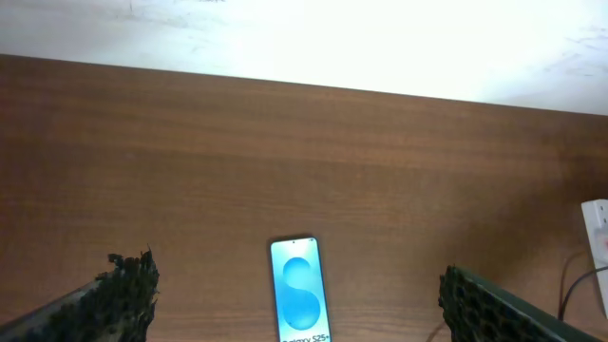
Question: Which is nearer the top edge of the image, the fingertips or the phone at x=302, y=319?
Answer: The fingertips.

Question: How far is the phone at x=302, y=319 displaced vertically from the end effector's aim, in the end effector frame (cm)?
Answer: down by 31.8

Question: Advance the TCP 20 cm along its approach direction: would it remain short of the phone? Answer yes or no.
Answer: Yes.

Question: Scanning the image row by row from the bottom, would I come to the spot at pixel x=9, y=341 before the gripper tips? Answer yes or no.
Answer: Yes.

